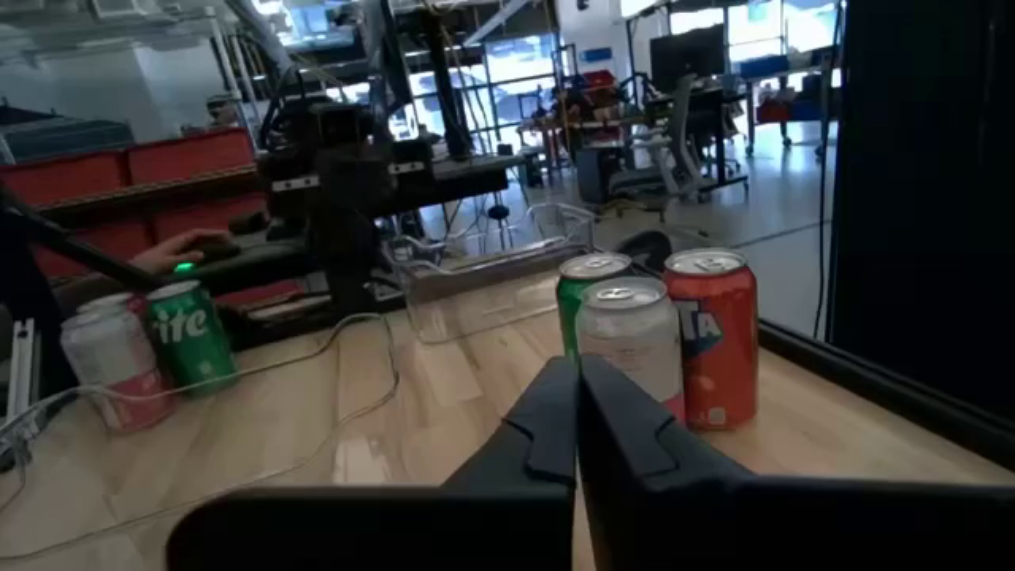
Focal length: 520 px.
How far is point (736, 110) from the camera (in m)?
4.222
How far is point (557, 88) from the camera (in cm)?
442.1
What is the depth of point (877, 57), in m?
1.334
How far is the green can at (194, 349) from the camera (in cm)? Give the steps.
Real size ≈ 12.3 cm
Opposite edges: (167, 285), (211, 387)
Size in pixels = sqrt((211 - 167)^2 + (387 - 285)^2) = 111 px
Depth = focal length * real size / size in pixels = 520 * 12.3 / 111 = 57.6 cm
